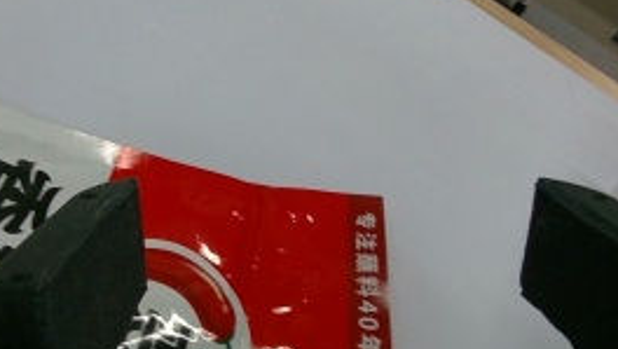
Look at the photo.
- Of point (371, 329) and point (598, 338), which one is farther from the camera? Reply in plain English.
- Between point (598, 338) and point (371, 329), the greater distance from the camera belongs to point (371, 329).
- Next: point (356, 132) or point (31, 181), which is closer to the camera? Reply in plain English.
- Point (356, 132) and point (31, 181) differ in depth, and the closer of them is point (31, 181).
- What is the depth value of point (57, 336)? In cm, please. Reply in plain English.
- Relative to the camera, point (57, 336) sits at a depth of 6.2 cm.
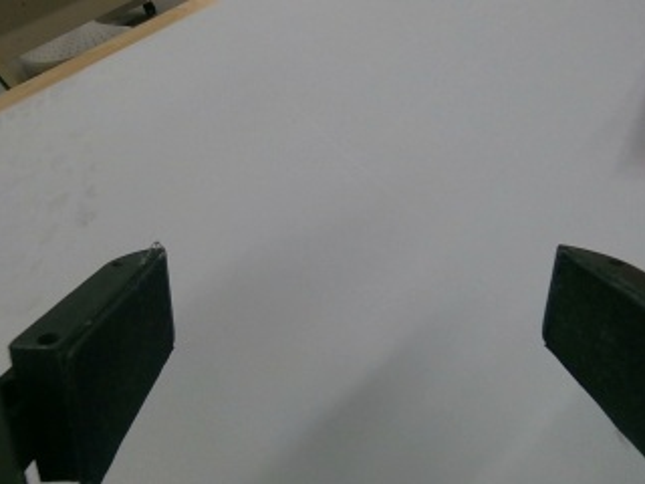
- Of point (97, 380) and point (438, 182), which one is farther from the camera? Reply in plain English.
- Between point (438, 182) and point (97, 380), the greater distance from the camera belongs to point (438, 182).
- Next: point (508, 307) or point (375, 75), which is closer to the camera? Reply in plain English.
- Point (508, 307) and point (375, 75) differ in depth, and the closer of them is point (508, 307).
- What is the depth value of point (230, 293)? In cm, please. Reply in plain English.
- Relative to the camera, point (230, 293) sits at a depth of 19.1 cm.
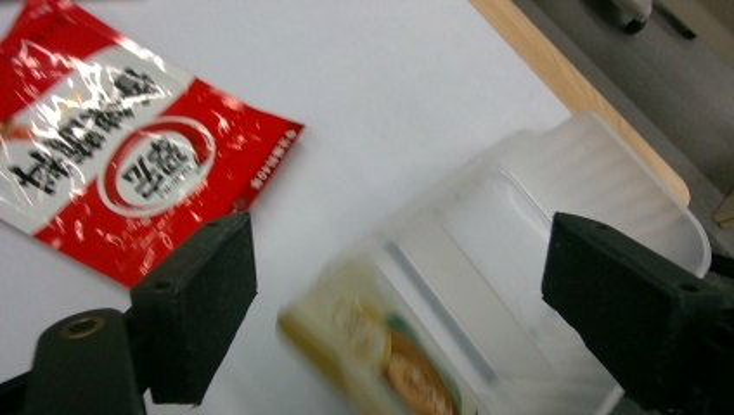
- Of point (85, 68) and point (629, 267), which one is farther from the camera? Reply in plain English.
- Between point (629, 267) and point (85, 68), the greater distance from the camera belongs to point (85, 68).
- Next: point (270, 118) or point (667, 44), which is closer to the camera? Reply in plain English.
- Point (270, 118) and point (667, 44) differ in depth, and the closer of them is point (270, 118).
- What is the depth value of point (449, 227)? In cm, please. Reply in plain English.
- Relative to the camera, point (449, 227) sits at a depth of 30.1 cm.
